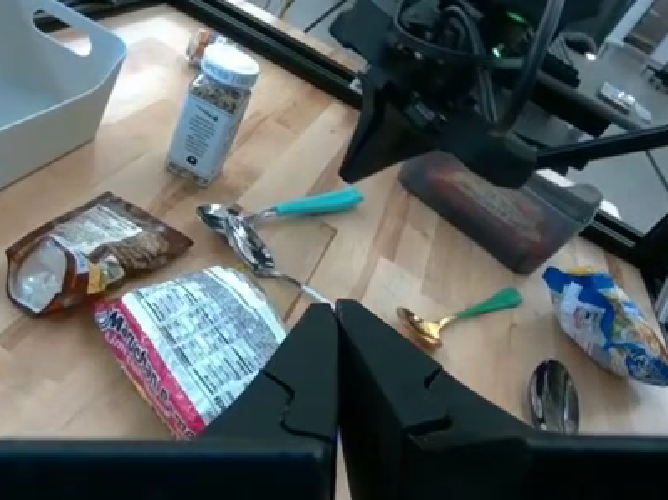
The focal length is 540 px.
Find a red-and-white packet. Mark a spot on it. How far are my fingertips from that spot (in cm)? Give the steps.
Where the fingertips would meet: at (331, 324), depth ≈ 11.0 cm
Red-and-white packet: at (193, 330), depth ≈ 28.0 cm
Forward = object depth − fingertip depth = 28.0 − 11.0 = 17.0 cm
Right of the fingertips ≈ -5.5 cm
Down from the fingertips ≈ 3.3 cm
Straight-line distance = √(forward² + right² + down²) = √(17.0² + (-5.5)² + 3.3²) = 18.2 cm
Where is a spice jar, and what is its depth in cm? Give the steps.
Location: (218, 91)
Opposite edges: (185, 177), (237, 48)
Apparent size = √((237 − 185)² + (177 − 48)²) = 139 px
Real size ≈ 11.3 cm
Depth = focal length × real size / apparent size = 540 × 11.3 / 139 = 43.9 cm
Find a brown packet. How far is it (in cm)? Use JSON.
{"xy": [102, 243], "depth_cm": 34.9}
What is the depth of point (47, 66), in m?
0.451
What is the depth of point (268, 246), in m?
0.437
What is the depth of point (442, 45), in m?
0.329
